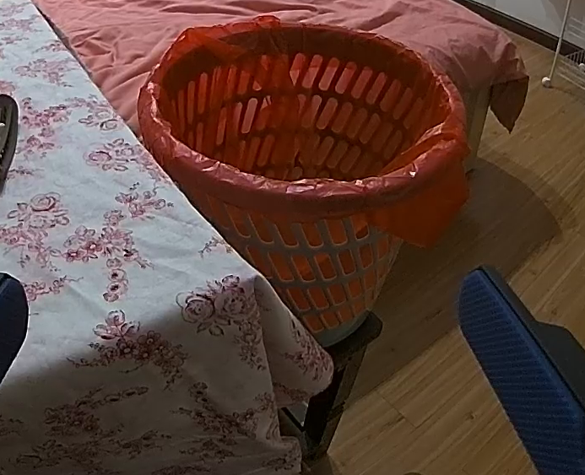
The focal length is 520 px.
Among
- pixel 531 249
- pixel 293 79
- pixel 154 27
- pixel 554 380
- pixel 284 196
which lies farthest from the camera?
pixel 531 249

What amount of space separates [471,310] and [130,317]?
180 millimetres

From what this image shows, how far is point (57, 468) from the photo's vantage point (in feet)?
0.850

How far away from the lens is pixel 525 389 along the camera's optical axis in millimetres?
87

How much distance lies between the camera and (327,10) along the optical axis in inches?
47.74

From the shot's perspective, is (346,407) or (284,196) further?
(346,407)

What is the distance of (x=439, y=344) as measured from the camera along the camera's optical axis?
3.611ft

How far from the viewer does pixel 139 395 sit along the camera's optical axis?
263mm

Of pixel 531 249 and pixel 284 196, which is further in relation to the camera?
pixel 531 249

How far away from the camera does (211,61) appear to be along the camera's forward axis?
49.2cm

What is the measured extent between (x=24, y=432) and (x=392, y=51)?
457 mm

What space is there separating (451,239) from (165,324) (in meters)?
1.179

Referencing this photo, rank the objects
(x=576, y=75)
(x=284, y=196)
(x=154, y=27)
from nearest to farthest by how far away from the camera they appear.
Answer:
1. (x=284, y=196)
2. (x=154, y=27)
3. (x=576, y=75)

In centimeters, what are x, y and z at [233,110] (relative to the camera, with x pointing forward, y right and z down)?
(54.5, -6.3, -13.6)

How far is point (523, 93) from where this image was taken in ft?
4.261

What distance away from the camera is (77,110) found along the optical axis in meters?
0.375

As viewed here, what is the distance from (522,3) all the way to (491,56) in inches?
57.26

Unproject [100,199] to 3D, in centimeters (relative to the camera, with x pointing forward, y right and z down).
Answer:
(30.5, -11.7, -2.1)

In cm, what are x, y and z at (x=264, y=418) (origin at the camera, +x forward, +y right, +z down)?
(32.7, -1.6, 12.0)

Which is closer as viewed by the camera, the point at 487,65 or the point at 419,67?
the point at 419,67

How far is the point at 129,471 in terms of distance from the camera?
0.299 meters

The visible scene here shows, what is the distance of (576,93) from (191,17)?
5.460 ft

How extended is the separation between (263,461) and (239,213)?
0.603 feet
